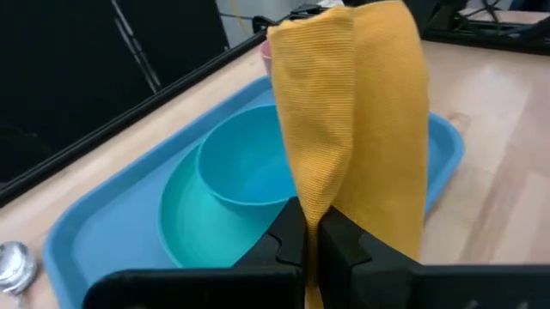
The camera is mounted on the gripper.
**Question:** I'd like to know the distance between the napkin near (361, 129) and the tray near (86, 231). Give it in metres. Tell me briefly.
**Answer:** The tray near (86, 231) lies at a distance from the napkin near (361, 129) of about 0.40 m.

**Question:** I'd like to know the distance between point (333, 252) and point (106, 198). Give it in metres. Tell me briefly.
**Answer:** Point (106, 198) lies at a distance from point (333, 252) of about 0.41 m.

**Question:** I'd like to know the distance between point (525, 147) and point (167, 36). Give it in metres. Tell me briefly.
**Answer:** Point (167, 36) lies at a distance from point (525, 147) of about 2.45 m.

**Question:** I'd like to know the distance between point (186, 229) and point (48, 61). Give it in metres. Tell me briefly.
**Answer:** Point (48, 61) lies at a distance from point (186, 229) of about 1.91 m.

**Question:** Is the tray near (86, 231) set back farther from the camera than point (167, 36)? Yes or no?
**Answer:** No.

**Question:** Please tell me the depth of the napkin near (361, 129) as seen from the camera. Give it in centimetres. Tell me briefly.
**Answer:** From the viewpoint of this photo, the napkin near (361, 129) is 11 cm away.

